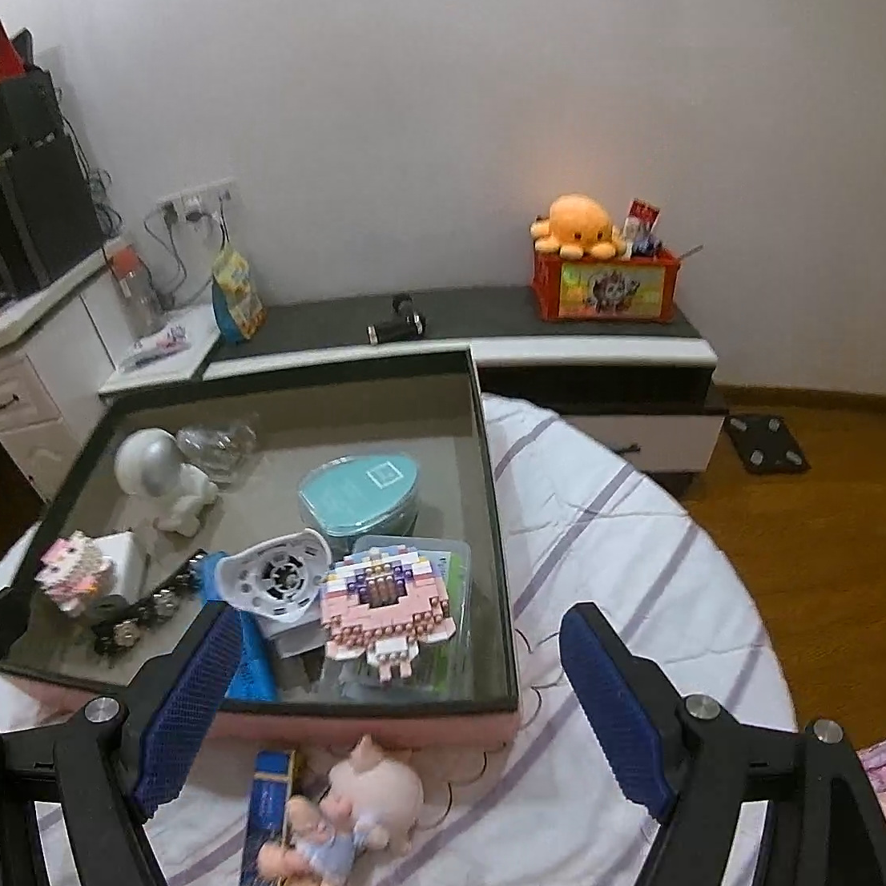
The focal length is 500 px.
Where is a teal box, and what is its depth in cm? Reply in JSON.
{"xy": [360, 488], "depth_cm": 26.7}
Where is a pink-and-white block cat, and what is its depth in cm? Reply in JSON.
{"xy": [80, 564], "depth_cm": 23.3}
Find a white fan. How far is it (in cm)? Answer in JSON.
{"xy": [279, 573], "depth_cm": 23.1}
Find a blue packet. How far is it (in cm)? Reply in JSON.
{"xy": [268, 828], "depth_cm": 16.7}
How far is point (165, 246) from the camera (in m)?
1.15
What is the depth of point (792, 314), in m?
1.10
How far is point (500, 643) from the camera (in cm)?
19.7
